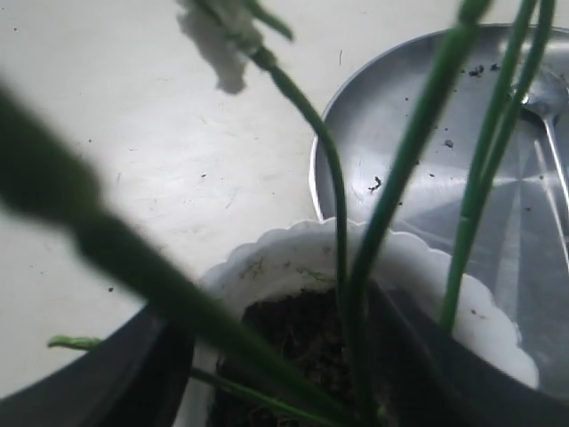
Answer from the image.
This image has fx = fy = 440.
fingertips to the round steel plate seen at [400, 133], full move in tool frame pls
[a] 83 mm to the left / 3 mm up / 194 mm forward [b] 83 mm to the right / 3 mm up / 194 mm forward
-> b
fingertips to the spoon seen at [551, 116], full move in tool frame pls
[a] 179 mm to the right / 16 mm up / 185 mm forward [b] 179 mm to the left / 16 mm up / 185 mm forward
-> a
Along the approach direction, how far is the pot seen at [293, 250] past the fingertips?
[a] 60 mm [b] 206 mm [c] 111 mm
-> a
